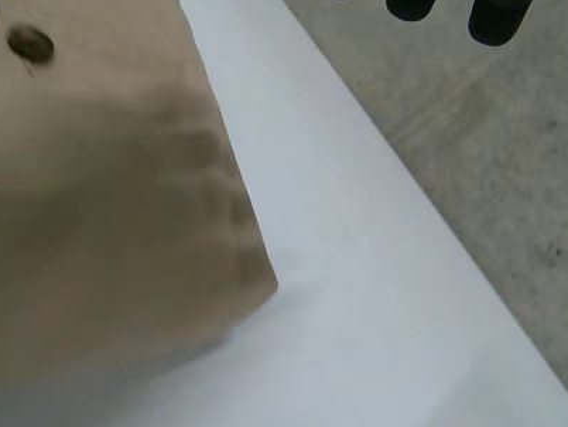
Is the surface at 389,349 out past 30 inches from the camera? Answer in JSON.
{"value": false}
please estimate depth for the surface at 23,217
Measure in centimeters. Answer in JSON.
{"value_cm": 15.9}
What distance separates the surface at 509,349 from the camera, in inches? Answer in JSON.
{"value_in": 21.8}
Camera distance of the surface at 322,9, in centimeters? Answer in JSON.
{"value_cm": 75.3}
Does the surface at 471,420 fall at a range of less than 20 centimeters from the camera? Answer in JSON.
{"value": false}
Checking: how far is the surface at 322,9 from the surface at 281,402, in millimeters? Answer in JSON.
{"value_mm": 603}
